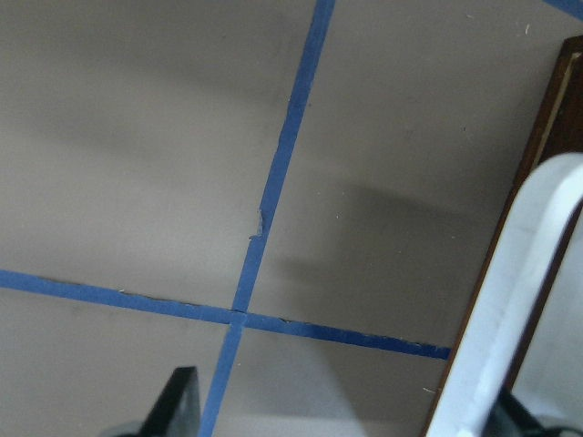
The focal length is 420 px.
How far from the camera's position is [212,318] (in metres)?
0.26

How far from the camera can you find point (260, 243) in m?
0.26

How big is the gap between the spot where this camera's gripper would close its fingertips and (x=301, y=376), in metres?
0.14

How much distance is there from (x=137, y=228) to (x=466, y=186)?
20.8 centimetres

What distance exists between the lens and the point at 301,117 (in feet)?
0.80

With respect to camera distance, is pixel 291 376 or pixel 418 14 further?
pixel 291 376

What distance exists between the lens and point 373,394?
0.995 feet

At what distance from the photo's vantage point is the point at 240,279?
25.9 centimetres

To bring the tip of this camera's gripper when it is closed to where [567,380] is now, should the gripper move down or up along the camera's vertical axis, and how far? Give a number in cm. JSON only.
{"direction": "down", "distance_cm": 2.1}

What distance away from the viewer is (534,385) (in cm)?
21.4

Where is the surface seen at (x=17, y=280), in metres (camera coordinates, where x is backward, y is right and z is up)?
(-0.230, -0.153, -0.036)

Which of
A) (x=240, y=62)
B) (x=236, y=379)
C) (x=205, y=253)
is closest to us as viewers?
(x=240, y=62)

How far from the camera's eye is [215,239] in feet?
0.82

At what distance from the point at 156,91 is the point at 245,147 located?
55mm

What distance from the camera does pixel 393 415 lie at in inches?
12.29

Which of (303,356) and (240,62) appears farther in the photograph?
(303,356)

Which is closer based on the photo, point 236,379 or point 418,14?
point 418,14

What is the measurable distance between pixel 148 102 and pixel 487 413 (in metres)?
0.20

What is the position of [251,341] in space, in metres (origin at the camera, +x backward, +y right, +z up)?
(-0.271, -0.029, -0.081)

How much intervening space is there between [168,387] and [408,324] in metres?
0.20

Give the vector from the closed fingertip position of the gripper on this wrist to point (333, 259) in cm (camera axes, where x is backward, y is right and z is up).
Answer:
(-11.0, 1.3, 3.2)

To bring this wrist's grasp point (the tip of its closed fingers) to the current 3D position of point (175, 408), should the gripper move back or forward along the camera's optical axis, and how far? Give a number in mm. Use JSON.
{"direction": "back", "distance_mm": 43}

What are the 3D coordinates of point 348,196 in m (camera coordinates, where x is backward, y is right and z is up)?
(-0.261, 0.032, 0.012)

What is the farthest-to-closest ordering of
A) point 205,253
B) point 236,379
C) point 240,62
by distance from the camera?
point 236,379 > point 205,253 > point 240,62

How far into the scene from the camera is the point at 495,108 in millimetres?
269

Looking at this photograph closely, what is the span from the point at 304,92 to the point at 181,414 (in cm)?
17.8
